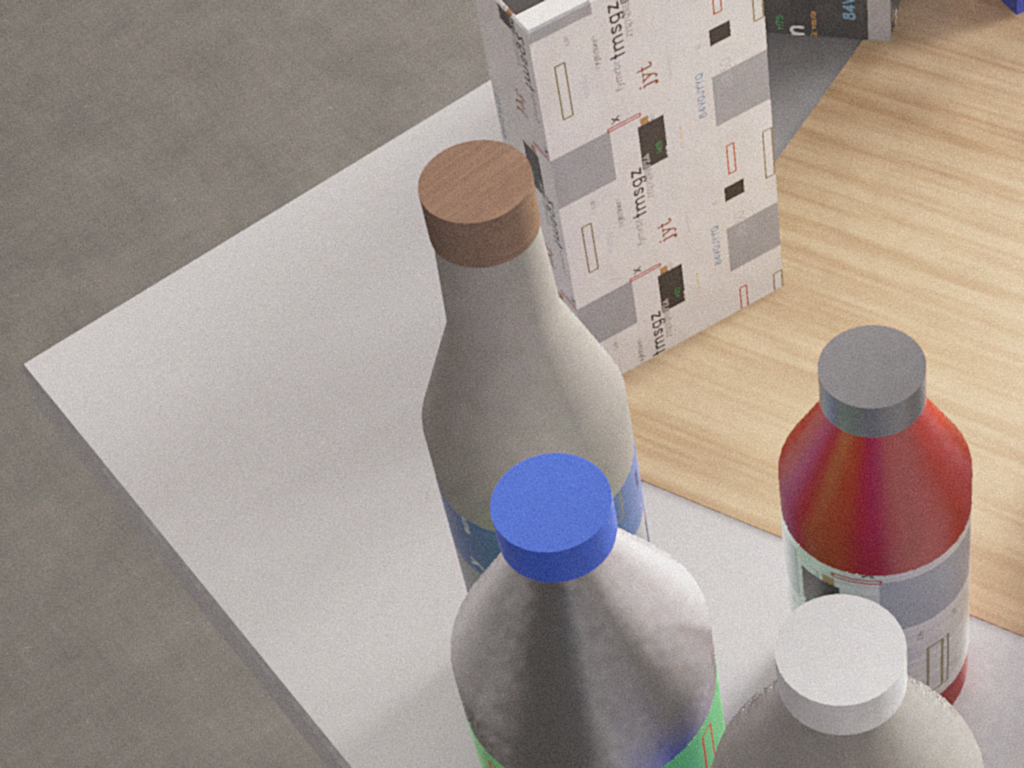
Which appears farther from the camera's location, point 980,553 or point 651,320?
point 651,320

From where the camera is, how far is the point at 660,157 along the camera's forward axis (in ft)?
2.519

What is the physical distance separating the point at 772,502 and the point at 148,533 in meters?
0.230

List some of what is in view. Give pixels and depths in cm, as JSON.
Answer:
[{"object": "bottle", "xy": [582, 635], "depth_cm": 56.6}]

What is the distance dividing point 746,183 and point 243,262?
8.50 inches

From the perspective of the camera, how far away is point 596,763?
58.2 centimetres

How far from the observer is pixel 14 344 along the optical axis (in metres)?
1.804

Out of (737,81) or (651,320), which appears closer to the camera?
(737,81)

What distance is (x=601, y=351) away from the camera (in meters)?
0.647

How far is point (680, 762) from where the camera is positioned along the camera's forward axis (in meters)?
0.600

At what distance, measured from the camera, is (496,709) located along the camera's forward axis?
1.913 feet

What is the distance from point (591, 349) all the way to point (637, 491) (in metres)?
0.060

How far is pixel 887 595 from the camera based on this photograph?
66.5 centimetres

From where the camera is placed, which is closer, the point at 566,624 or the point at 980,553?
the point at 566,624

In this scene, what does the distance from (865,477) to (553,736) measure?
0.125 metres

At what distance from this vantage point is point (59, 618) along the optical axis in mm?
1626

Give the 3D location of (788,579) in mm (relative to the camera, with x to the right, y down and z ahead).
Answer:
(85, 60, 698)

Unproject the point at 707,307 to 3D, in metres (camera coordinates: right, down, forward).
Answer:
(0.072, -0.028, 0.836)
